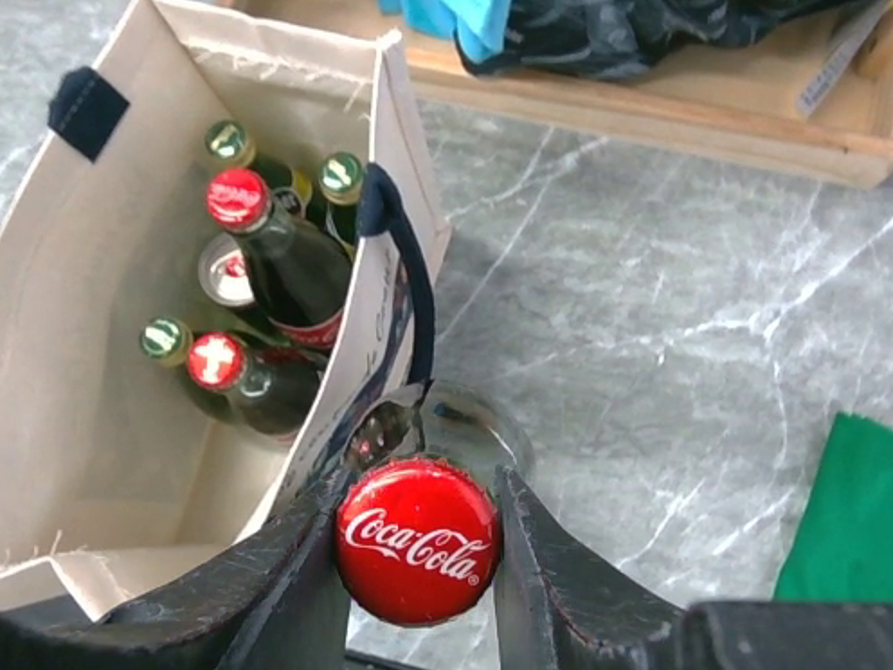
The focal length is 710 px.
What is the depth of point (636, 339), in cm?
57.2
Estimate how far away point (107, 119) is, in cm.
36.9
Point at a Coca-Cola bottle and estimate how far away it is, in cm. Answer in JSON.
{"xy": [299, 269], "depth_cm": 36.9}
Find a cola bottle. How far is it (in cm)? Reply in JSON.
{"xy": [400, 530], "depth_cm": 10.5}
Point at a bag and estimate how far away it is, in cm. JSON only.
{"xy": [67, 470], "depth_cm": 41.8}
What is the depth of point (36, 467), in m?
0.392
